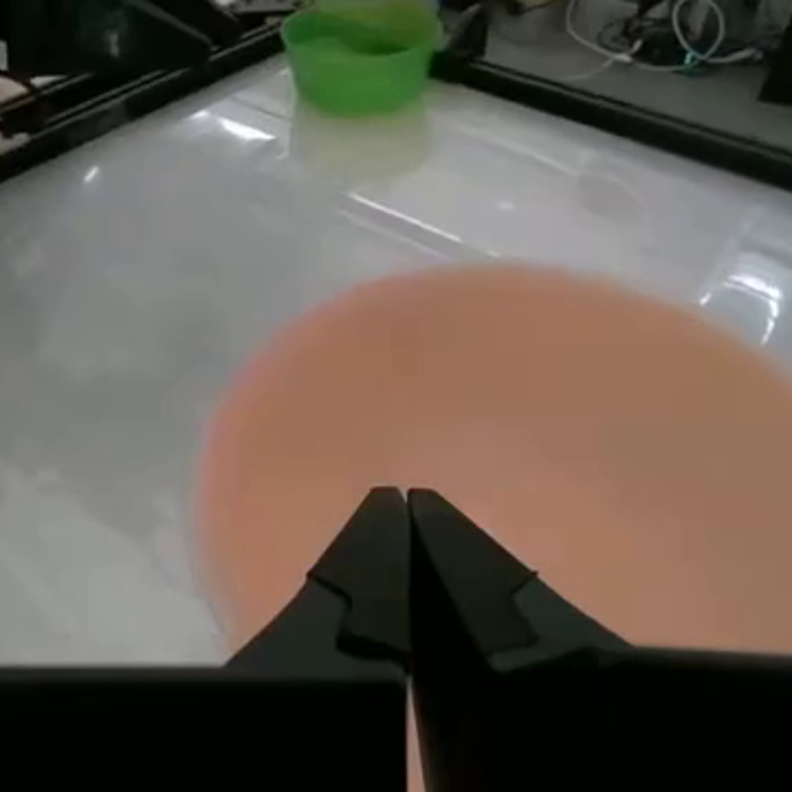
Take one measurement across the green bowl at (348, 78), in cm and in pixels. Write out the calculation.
Real size ~ 11.9 cm
Opposite edges: (289, 58), (430, 58)
Apparent size = 430 - 289 = 141 px
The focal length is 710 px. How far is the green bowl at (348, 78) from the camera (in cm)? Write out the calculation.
Depth = focal length * real size / apparent size = 710 * 11.9 / 141 = 59.9 cm
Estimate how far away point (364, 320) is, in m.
0.265
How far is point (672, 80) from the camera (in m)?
2.686
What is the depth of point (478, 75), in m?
0.637
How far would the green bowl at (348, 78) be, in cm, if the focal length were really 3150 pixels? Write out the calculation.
Depth = focal length * real size / apparent size = 3150 * 11.9 / 141 = 265.9 cm
